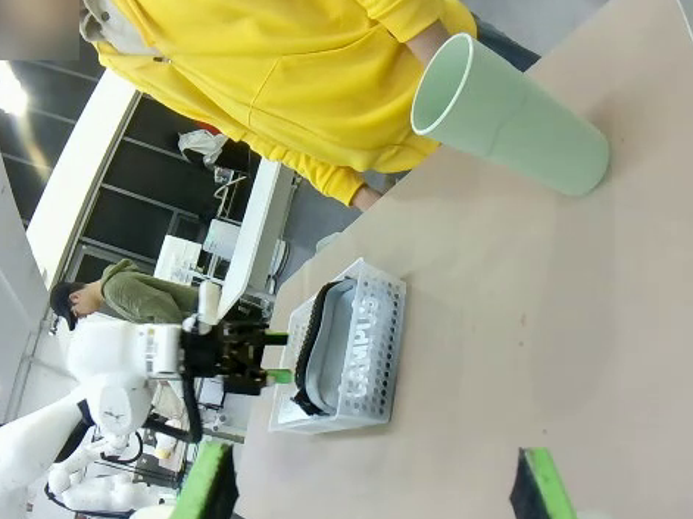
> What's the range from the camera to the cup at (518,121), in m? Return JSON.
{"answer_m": 0.381}
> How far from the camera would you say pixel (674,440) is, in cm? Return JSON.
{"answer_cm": 27.2}
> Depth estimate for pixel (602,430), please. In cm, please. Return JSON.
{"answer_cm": 33.1}
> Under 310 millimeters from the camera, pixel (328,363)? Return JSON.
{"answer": false}
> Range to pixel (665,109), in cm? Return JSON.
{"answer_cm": 36.2}
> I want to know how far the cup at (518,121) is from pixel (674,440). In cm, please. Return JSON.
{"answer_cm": 25.4}
